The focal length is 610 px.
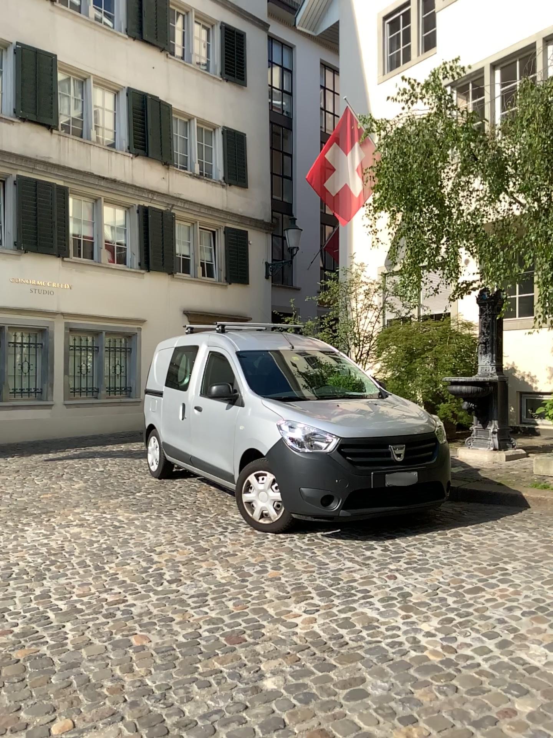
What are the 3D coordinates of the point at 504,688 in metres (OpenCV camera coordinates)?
(0.92, 1.31, 2.50)

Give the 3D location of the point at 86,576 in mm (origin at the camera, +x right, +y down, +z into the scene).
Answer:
(-1205, 1320, 3861)

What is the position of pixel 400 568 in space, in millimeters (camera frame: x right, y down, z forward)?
(792, 1297, 3955)

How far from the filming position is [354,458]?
16.0 ft

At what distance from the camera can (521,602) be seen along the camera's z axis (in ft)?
11.0

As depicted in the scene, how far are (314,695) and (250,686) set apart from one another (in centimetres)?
28

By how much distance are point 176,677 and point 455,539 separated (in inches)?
100

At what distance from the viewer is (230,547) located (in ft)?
14.7

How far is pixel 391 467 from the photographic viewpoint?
4977 millimetres

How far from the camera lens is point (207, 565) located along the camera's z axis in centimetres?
411

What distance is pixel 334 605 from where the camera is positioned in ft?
11.1

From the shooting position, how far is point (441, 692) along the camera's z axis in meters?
2.50

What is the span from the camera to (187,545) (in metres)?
4.55

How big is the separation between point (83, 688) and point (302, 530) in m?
2.52

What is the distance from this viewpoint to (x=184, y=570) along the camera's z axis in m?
4.00
